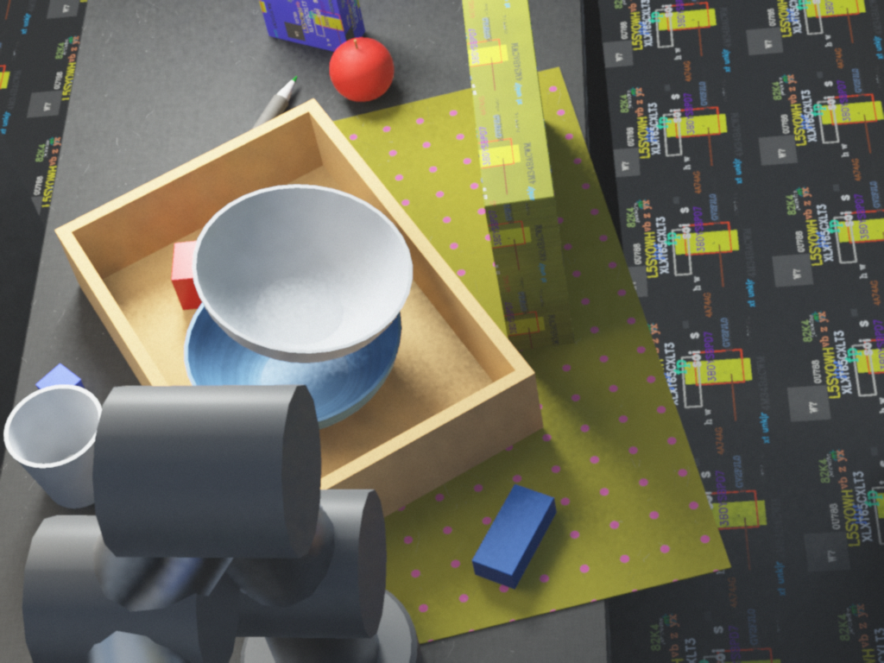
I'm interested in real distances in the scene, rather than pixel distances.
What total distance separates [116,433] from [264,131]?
67.3cm

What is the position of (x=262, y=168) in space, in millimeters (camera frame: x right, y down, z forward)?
(-163, -148, 1789)

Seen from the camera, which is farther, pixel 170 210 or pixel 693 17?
pixel 693 17

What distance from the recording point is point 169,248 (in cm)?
179.0

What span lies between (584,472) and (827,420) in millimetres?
1197

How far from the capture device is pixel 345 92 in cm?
185.2

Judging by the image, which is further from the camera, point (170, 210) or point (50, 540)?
point (170, 210)

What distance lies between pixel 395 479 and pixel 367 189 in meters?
0.290

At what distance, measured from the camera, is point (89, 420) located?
1628 mm

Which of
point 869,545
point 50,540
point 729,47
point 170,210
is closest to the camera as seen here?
point 50,540

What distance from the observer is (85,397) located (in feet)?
5.270

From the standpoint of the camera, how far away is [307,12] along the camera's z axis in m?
1.895

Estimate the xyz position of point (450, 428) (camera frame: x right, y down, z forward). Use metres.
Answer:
(0.006, 0.076, 1.548)

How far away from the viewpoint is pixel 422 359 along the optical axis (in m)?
1.672

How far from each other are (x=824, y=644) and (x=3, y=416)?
1068mm

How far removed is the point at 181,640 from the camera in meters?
1.208

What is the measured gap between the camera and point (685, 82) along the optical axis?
10.290 ft
